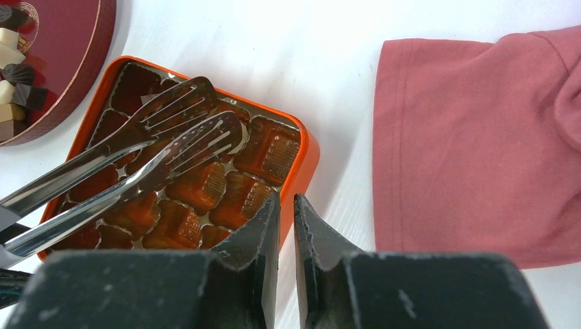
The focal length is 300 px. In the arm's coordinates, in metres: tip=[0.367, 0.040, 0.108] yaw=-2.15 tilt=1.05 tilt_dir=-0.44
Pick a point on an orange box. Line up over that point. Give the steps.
Orange box: pixel (295, 184)
Going straight down, the gripper lands at: (316, 202)
Offset right in the picture ≈ -0.008 m
Offset up in the picture ≈ 0.012 m
Picture right, in the arm's axes = (cos(yaw), sin(yaw)) = (cos(-2.15), sin(-2.15)) = (-0.547, -0.837)
Picture up, in the arm's axes = (-sin(yaw), cos(yaw)) = (0.837, -0.547)
Move = offset right × picture right + offset up × picture up = -0.008 × (-0.547, -0.837) + 0.012 × (0.837, -0.547) = (0.014, 0.000) m
New position = tip + move = (0.367, 0.040) + (0.014, 0.000) = (0.381, 0.040) m
Length of the move = √(0.014² + 0.000²) = 0.014 m
Already lined up (within 0.02 m)? 0.014 < 0.02, so yes
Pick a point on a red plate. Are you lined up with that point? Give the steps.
Red plate: pixel (63, 44)
Going straight down, the gripper lands at: (316, 202)
Offset right in the picture ≈ -0.287 m
Offset up in the picture ≈ 0.181 m
Picture right, in the arm's axes = (cos(yaw), sin(yaw)) = (cos(-2.15), sin(-2.15)) = (-0.547, -0.837)
Picture up, in the arm's axes = (-sin(yaw), cos(yaw)) = (0.837, -0.547)
Move = offset right × picture right + offset up × picture up = -0.287 × (-0.547, -0.837) + 0.181 × (0.837, -0.547) = (0.308, 0.141) m
New position = tip + move = (0.367, 0.040) + (0.308, 0.141) = (0.675, 0.181) m
Length of the move = √(0.308² + 0.141²) = 0.339 m
Lined up (within 0.02 m)? 0.339 ≥ 0.02, so no
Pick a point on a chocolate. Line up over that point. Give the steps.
Chocolate: pixel (29, 96)
Going straight down, the gripper lands at: (316, 202)
Offset right in the picture ≈ -0.307 m
Offset up in the picture ≈ 0.116 m
Picture right, in the arm's axes = (cos(yaw), sin(yaw)) = (cos(-2.15), sin(-2.15)) = (-0.547, -0.837)
Picture up, in the arm's axes = (-sin(yaw), cos(yaw)) = (0.837, -0.547)
Move = offset right × picture right + offset up × picture up = -0.307 × (-0.547, -0.837) + 0.116 × (0.837, -0.547) = (0.265, 0.194) m
New position = tip + move = (0.367, 0.040) + (0.265, 0.194) = (0.632, 0.234) m
Length of the move = √(0.265² + 0.194²) = 0.328 m
Already lined up (within 0.02 m)? 0.328 ≥ 0.02, so no
